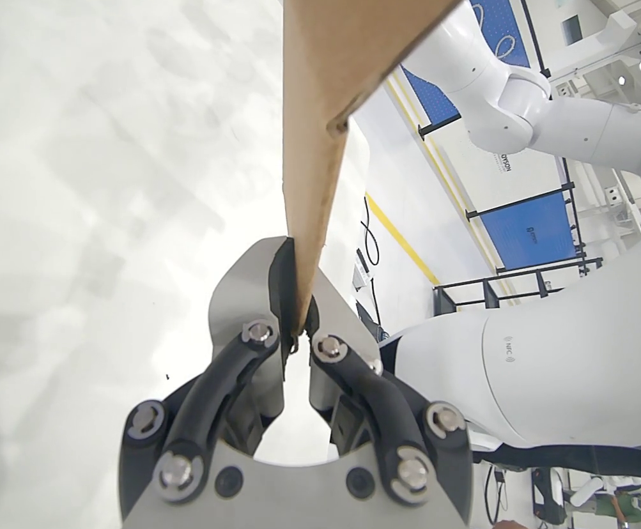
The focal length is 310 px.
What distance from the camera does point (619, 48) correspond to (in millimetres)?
3746

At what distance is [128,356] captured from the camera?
22.7 centimetres

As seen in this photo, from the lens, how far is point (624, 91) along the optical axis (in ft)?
13.022

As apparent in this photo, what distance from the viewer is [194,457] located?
0.058 meters

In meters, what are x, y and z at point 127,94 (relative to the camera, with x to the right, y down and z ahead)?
(-0.183, -0.162, 0.271)

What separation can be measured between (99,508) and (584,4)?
6.384m

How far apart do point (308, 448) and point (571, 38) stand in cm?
612.7

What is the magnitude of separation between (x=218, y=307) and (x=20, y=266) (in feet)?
0.612

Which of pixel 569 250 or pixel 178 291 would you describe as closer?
pixel 178 291

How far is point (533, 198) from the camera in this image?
11.993ft

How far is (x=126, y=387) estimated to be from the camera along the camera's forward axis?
0.722 feet

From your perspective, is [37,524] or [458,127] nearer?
[37,524]

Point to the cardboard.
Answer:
(324, 117)

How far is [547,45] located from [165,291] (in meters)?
6.110

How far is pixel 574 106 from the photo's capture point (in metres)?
0.442

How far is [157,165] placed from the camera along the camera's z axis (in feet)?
0.929

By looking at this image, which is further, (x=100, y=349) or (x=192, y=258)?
(x=192, y=258)

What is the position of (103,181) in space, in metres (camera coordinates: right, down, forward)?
(-0.181, -0.069, 0.239)
